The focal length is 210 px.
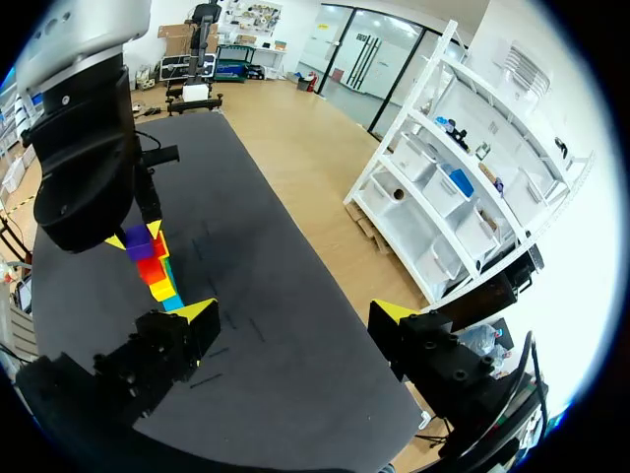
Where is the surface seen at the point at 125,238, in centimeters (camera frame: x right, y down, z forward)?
(-20.1, 1.1, 17.5)

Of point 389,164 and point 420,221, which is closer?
point 389,164

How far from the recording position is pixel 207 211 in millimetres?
409

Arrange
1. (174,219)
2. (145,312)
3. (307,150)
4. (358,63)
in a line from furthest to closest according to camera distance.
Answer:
(358,63)
(307,150)
(174,219)
(145,312)

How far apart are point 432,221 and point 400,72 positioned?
7.504 ft

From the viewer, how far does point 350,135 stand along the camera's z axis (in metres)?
2.69

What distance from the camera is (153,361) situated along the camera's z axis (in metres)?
0.04

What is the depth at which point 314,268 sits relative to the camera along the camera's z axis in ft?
1.35

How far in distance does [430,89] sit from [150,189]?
1912mm

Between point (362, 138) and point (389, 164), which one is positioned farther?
point (362, 138)

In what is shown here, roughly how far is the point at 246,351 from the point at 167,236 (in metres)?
0.26

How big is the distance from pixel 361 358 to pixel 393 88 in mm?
3304

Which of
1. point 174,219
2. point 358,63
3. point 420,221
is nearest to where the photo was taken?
point 174,219

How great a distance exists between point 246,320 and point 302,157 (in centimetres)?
186.6

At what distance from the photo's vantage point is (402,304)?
1310mm

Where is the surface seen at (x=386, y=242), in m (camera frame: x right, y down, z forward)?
(0.671, 0.105, 1.550)

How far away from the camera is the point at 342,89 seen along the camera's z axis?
310.0cm

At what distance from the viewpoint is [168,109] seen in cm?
159.6

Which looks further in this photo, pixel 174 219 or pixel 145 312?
pixel 174 219

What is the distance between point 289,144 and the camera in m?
2.03

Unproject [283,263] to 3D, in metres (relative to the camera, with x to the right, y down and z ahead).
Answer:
(-0.035, 0.066, 0.397)

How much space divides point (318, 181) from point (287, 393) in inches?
67.08

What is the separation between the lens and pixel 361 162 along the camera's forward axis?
90.97 inches
